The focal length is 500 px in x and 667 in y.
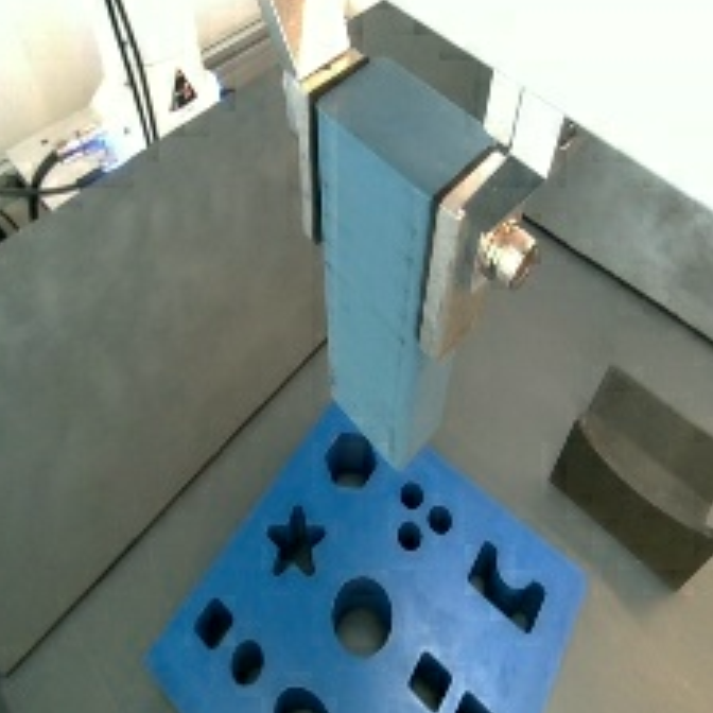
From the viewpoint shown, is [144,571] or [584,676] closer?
[584,676]

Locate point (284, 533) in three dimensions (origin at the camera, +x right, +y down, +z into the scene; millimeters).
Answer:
(-56, 103, 386)

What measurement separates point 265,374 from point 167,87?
269 millimetres

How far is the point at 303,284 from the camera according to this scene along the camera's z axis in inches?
20.51

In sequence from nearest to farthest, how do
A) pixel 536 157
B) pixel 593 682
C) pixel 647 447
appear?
pixel 536 157
pixel 593 682
pixel 647 447

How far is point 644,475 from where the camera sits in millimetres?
458

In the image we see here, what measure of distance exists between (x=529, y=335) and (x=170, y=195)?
0.38m

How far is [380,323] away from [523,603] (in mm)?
297

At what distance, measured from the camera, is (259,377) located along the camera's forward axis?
489 mm

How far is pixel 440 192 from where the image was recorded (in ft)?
0.37

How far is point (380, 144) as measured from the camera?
0.398 ft

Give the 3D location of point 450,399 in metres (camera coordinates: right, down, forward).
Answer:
(0.094, 0.032, 0.500)

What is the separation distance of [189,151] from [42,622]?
31.7 cm

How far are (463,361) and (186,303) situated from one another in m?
0.28

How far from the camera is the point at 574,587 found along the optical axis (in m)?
0.36

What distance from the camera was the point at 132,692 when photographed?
365 mm

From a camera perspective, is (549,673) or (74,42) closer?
(549,673)

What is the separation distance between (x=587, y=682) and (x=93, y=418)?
0.42 meters

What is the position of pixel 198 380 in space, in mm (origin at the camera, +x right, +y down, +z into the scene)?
(-144, 16, 454)

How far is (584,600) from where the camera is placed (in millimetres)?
401

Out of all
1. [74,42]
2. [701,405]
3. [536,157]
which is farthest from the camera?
[74,42]

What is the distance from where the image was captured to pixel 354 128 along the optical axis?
0.409 feet

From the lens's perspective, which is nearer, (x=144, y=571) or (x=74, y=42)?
(x=144, y=571)
